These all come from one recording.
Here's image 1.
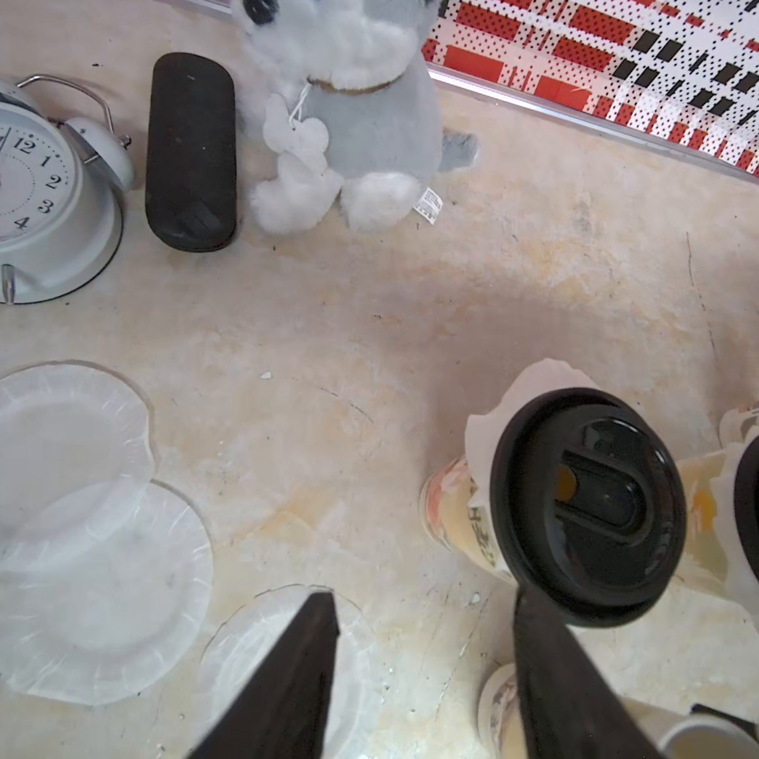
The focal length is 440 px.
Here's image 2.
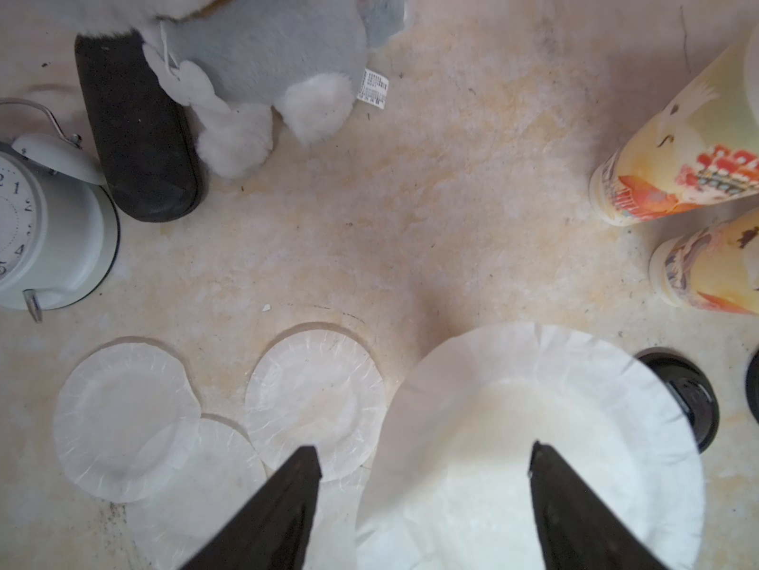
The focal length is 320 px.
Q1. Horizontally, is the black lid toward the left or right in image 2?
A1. right

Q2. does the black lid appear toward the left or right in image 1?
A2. right

